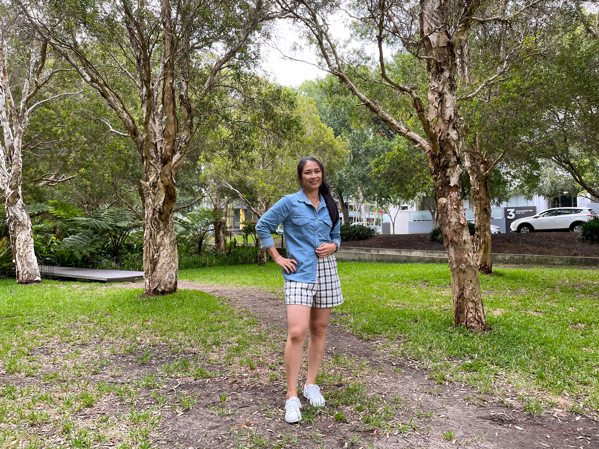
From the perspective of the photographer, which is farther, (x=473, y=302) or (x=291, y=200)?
(x=473, y=302)

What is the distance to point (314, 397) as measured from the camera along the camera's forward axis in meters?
3.09

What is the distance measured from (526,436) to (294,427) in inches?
65.8

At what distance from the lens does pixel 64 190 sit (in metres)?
19.0

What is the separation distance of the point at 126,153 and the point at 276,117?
6.85 meters

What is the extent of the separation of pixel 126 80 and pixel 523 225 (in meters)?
22.6

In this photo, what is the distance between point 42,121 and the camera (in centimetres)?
1484

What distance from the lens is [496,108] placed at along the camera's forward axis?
8.84m

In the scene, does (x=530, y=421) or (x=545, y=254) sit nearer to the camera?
(x=530, y=421)

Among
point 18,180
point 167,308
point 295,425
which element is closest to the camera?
point 295,425

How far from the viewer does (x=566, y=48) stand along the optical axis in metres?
9.56

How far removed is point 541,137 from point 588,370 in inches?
384

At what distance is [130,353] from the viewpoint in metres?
4.58

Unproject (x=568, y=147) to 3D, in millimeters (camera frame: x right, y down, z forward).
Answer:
(9834, -2830, 13578)

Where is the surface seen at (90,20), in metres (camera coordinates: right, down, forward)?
(-3.88, -3.79, 6.89)

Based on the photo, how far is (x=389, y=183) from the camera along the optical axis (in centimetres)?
1341

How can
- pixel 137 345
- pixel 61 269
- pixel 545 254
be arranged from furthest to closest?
pixel 545 254 → pixel 61 269 → pixel 137 345

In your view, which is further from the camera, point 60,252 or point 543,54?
point 60,252

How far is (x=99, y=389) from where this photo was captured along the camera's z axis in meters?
3.44

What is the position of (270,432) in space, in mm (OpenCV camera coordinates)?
(-217, 1537, 2740)

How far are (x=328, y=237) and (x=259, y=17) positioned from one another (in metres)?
7.79

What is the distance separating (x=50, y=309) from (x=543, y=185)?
36.4 m

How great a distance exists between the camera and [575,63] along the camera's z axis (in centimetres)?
949
